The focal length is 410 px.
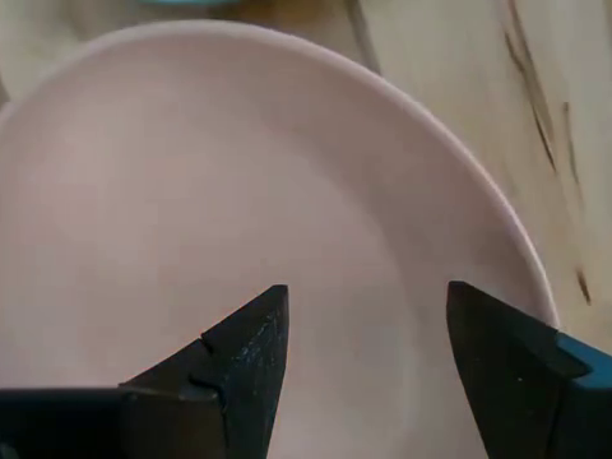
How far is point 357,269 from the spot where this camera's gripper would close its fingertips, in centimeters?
2.3

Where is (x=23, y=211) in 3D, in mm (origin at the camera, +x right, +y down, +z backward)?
(-102, -7, -154)

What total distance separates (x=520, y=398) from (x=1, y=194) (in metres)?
0.173

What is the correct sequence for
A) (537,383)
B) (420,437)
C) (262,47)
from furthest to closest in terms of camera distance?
(420,437)
(262,47)
(537,383)

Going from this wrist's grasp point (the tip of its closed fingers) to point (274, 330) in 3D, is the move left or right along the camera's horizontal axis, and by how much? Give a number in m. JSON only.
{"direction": "left", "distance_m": 0.023}

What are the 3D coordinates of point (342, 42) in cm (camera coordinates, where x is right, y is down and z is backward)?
(1.1, -5.4, -11.8)

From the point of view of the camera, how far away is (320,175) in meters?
0.125

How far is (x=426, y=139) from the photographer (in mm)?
109

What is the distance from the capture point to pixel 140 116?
13.2cm

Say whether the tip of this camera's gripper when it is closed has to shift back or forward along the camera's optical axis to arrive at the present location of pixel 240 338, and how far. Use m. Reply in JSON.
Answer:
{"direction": "back", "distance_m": 0.034}

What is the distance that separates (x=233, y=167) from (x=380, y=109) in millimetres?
50

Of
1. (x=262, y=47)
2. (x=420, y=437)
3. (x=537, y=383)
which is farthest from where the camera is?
(x=420, y=437)

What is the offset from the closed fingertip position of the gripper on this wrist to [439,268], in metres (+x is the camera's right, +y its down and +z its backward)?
(0.023, -0.007, -0.011)

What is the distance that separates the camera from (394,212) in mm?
120

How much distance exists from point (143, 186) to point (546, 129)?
126 mm

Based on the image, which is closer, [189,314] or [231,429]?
[231,429]

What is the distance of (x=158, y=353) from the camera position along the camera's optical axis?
0.162 metres

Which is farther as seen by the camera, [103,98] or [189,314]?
[189,314]

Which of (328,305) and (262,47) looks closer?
(262,47)

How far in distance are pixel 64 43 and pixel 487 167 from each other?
14.8 centimetres

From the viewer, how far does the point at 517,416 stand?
7.0cm

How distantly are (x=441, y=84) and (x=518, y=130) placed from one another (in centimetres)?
2.4

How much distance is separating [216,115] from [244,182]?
2.2 cm

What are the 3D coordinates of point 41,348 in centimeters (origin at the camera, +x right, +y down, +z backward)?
(-10.5, 4.7, -16.8)

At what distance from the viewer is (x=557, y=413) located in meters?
0.059

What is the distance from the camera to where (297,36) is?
0.396 ft

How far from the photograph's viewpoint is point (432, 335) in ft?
0.415
